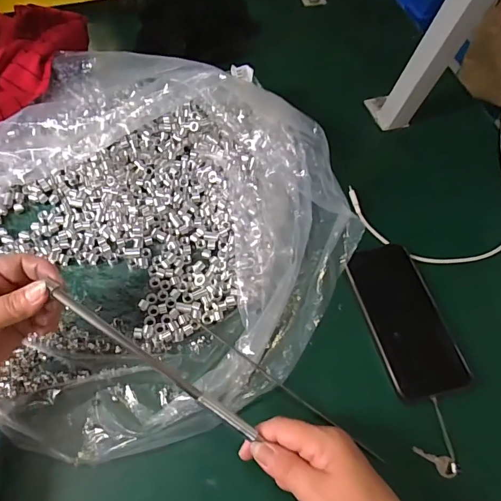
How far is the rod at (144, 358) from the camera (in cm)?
32.3
